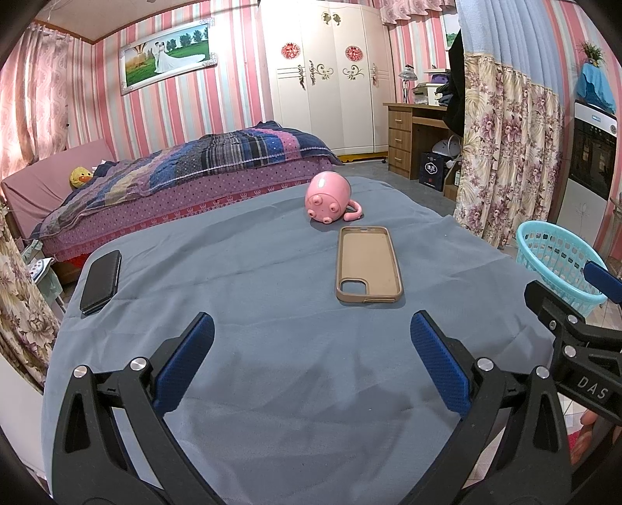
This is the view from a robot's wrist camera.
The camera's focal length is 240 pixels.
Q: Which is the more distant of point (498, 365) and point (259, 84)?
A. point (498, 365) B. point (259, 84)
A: B
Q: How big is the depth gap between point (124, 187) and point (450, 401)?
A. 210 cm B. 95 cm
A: B
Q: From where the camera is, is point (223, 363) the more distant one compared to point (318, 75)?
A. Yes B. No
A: B
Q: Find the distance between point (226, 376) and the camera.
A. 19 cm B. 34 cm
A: A
